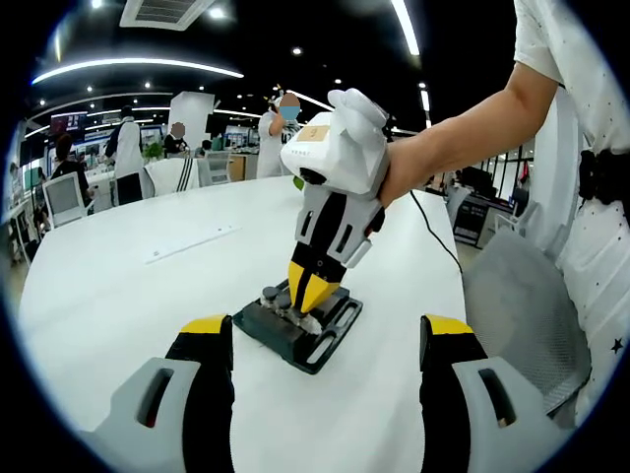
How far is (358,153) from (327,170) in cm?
2.8

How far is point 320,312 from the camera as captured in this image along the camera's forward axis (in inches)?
9.94

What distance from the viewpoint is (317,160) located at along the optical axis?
0.140m

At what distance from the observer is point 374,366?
20.9 centimetres

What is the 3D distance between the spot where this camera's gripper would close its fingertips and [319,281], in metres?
0.075

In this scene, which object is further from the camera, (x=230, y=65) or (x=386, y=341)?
(x=230, y=65)

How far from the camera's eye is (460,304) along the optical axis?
1.059 ft

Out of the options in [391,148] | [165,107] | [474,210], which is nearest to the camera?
[391,148]

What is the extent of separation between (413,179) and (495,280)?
1.027 feet

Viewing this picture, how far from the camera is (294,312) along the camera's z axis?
21.9cm

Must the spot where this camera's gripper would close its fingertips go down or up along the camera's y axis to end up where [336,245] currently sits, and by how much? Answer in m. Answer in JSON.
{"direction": "up", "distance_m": 0.042}

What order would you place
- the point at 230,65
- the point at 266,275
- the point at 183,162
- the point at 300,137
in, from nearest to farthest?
the point at 300,137, the point at 266,275, the point at 183,162, the point at 230,65

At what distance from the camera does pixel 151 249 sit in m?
0.367

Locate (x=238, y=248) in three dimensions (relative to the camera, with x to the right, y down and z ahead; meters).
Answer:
(-0.192, 0.048, 0.444)

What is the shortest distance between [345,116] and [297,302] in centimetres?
17.9

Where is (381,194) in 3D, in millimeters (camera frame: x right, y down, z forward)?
(54, -30, 184)

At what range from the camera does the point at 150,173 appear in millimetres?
741

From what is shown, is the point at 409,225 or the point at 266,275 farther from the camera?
the point at 409,225

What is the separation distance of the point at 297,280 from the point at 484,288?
1.230 feet

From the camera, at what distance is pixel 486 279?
324 millimetres

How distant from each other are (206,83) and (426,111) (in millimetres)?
5981

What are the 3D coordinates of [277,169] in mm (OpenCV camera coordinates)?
(-389, -490, 1687)

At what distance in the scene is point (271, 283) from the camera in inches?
13.71

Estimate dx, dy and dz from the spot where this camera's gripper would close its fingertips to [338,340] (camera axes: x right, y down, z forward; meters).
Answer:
(0.016, 0.087, 0.124)

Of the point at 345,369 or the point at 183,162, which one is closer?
the point at 345,369

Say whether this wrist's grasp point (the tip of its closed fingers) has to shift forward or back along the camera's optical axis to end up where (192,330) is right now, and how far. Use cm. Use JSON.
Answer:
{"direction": "back", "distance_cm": 4.4}

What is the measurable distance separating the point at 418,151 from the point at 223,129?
14.263 feet
